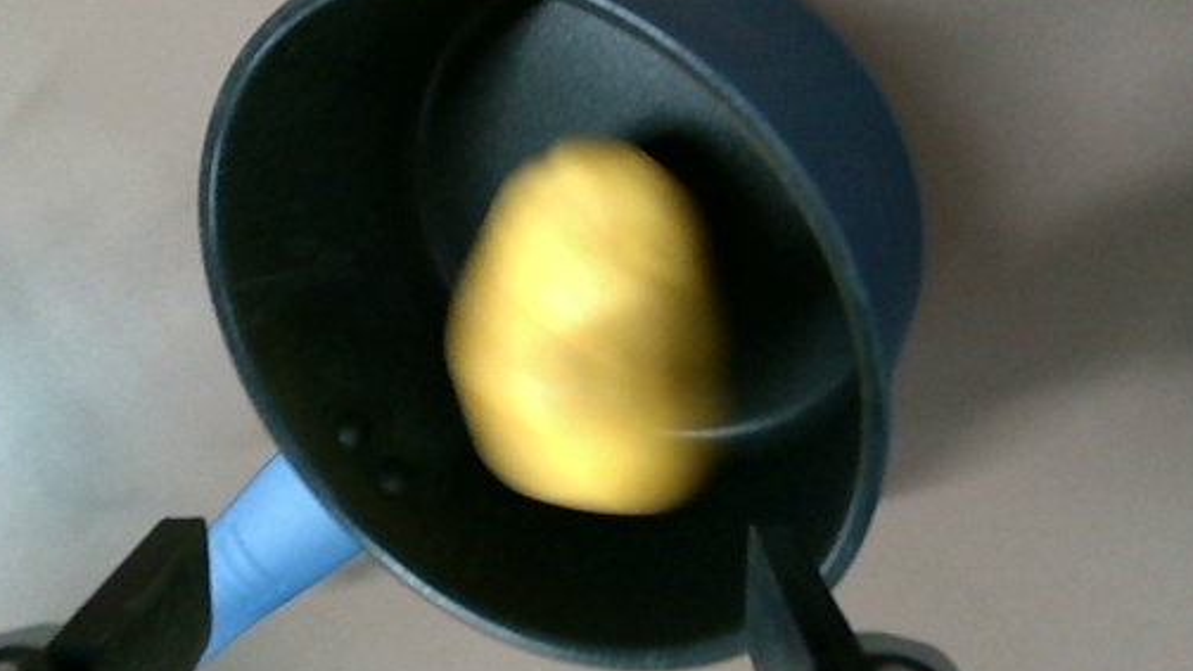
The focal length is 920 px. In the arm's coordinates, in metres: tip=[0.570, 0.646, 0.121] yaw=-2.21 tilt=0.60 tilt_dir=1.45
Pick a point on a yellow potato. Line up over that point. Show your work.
Yellow potato: pixel (584, 347)
Where the gripper would land: (650, 358)
Gap right in the picture ≈ -0.014 m
Gap up in the picture ≈ 0.003 m
Picture right, in the arm's axes = (cos(yaw), sin(yaw)) = (cos(-2.21), sin(-2.21)) = (-0.597, -0.803)
Picture up, in the arm's axes = (-sin(yaw), cos(yaw)) = (0.803, -0.597)
Move = gap right * picture right + gap up * picture up = -0.014 * (-0.597, -0.803) + 0.003 * (0.803, -0.597) = (0.011, 0.009) m
Goal = tip + move = (0.570, 0.646) + (0.011, 0.009) = (0.581, 0.655) m
Distance to move = sqrt(0.011^2 + 0.009^2) = 0.014 m
Lined up already (within 0.02 m)? 0.014 < 0.02, so yes
